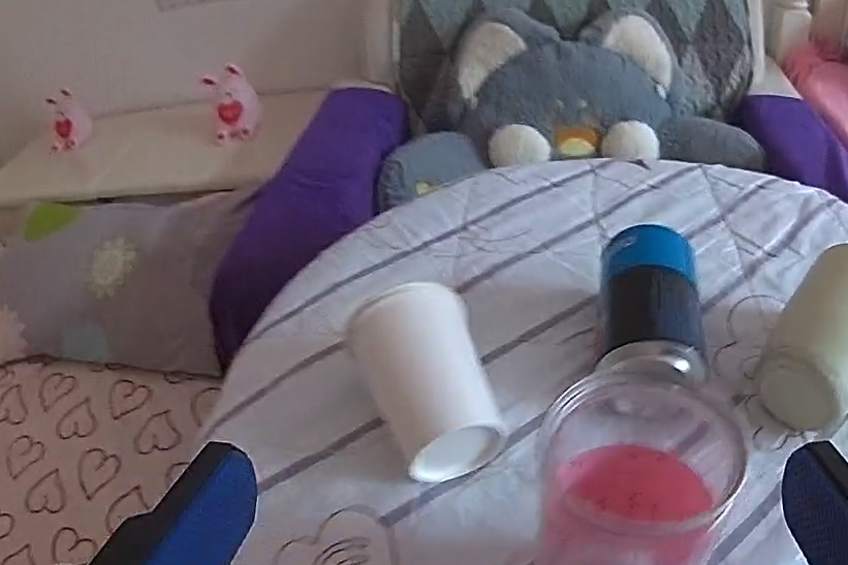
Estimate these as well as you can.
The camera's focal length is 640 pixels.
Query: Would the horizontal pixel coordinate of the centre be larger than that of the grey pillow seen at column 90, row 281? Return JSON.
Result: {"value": "yes"}
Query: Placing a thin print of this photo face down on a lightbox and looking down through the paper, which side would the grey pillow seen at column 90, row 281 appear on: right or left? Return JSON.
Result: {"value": "right"}
